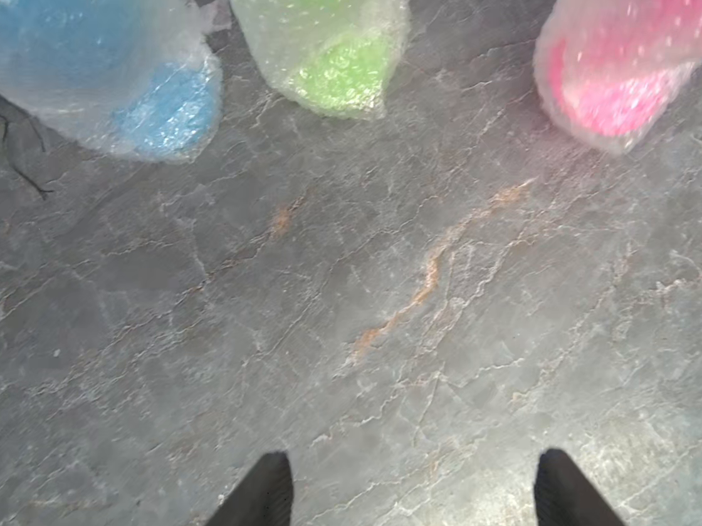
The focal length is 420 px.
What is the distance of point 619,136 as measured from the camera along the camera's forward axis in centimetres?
25.0

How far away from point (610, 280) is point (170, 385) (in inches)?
12.22

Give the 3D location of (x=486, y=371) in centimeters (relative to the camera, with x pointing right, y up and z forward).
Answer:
(9.4, -6.9, 28.1)

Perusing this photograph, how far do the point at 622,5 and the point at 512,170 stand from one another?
13.2 centimetres

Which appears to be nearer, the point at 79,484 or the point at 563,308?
the point at 563,308

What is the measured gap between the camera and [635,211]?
0.282 metres

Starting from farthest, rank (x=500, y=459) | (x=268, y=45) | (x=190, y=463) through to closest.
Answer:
(x=190, y=463) > (x=500, y=459) > (x=268, y=45)

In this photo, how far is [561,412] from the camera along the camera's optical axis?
0.273 metres

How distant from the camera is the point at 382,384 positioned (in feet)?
0.947

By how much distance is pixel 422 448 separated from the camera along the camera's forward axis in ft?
0.921

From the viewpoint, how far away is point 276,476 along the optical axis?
0.297 ft

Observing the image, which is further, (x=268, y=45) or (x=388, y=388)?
(x=388, y=388)

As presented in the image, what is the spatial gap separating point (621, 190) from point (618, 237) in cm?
3.4

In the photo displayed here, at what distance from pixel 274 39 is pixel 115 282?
194 millimetres

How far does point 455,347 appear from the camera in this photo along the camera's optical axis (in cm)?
28.6

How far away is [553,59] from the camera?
236 mm

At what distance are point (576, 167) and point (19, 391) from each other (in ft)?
1.352

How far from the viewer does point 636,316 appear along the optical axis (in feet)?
0.898

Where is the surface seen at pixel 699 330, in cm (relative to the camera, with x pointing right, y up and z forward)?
(24.3, -4.4, 26.7)

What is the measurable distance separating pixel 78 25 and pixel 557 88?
0.245m

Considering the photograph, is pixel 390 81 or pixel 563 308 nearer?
pixel 563 308

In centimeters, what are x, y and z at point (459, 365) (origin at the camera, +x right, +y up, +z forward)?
(7.5, -6.5, 28.4)

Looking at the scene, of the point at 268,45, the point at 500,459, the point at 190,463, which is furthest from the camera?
the point at 190,463
